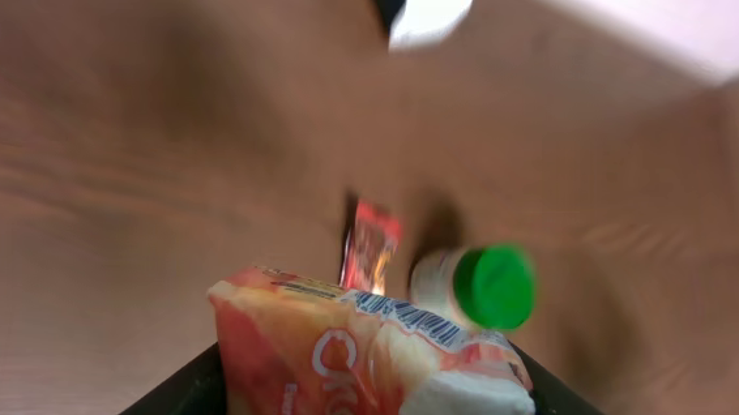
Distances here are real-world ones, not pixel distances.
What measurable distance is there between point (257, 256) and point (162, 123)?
0.12 meters

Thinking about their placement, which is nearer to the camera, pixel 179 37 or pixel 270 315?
pixel 270 315

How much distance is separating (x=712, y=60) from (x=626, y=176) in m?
0.38

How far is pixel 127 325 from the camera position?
265 millimetres

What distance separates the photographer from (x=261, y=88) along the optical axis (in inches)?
13.49

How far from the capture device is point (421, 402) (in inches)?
2.61

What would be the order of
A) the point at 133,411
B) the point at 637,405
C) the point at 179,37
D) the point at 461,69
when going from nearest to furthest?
the point at 133,411
the point at 179,37
the point at 461,69
the point at 637,405

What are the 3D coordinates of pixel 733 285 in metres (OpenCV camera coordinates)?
(0.618, 0.132, 0.727)

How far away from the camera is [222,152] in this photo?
317mm

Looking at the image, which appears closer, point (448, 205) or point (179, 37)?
point (179, 37)

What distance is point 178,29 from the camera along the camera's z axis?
0.32 meters

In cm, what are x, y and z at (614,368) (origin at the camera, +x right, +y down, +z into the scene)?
(29.6, 19.5, 51.5)

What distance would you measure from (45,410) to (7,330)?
0.166 ft

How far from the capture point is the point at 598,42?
64.5cm

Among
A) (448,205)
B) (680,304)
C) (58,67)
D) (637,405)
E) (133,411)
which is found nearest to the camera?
(133,411)

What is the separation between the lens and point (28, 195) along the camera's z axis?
0.25m

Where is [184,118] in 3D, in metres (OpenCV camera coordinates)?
(-0.135, -0.065, 0.306)

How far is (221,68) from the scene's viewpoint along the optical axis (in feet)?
1.08

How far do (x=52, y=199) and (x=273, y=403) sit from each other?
0.849 ft

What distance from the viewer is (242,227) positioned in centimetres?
31.4

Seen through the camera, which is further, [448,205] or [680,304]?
[680,304]

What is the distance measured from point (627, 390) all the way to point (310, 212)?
46.0 cm

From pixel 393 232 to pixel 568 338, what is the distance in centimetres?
27.3
